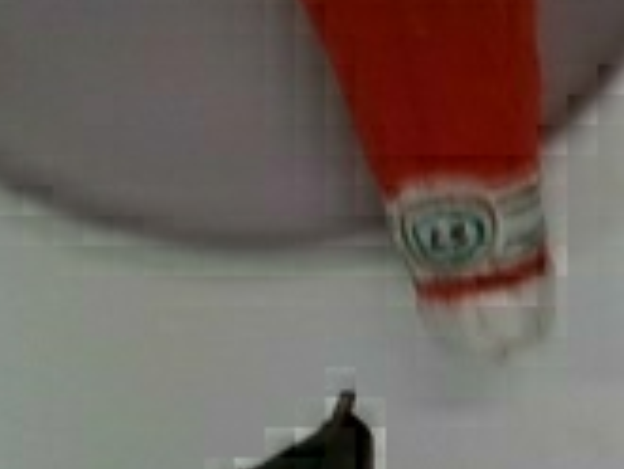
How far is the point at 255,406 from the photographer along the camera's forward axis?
296 millimetres

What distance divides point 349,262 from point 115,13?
3.45 inches

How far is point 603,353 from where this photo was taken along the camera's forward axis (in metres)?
0.291

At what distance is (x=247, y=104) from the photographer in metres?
0.300

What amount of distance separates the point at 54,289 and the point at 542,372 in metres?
0.126

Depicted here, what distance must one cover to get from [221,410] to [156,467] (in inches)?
0.82

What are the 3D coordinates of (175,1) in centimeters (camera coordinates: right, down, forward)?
(-3.5, -6.0, 30.3)

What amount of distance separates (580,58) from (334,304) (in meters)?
0.089

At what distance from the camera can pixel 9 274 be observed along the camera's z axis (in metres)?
0.307

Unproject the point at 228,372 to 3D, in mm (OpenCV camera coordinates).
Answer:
(-21, 35, 298)

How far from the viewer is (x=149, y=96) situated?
30.2 cm

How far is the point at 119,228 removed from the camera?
0.994 ft

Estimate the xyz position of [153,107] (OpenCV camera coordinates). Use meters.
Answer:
(-0.040, -0.032, 0.302)

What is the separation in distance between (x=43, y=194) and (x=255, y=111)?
58 mm

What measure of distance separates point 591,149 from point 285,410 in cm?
10.4

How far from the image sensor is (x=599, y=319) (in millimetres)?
293

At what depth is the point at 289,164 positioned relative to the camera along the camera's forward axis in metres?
0.297

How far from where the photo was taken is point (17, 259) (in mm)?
308
